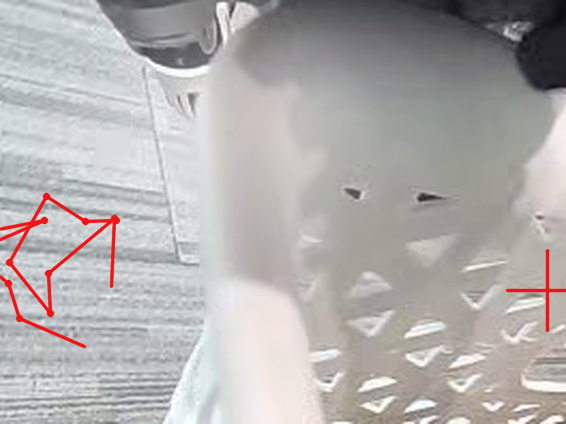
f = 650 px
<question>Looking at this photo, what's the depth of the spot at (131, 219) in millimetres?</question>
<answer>1010mm</answer>
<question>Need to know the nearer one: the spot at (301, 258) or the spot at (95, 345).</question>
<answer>the spot at (301, 258)</answer>
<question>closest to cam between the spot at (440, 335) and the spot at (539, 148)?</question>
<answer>the spot at (539, 148)</answer>
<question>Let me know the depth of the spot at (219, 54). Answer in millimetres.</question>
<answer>85mm</answer>
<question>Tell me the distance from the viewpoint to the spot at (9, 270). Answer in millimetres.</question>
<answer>941mm</answer>
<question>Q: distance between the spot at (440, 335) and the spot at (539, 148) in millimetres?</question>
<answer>65mm</answer>
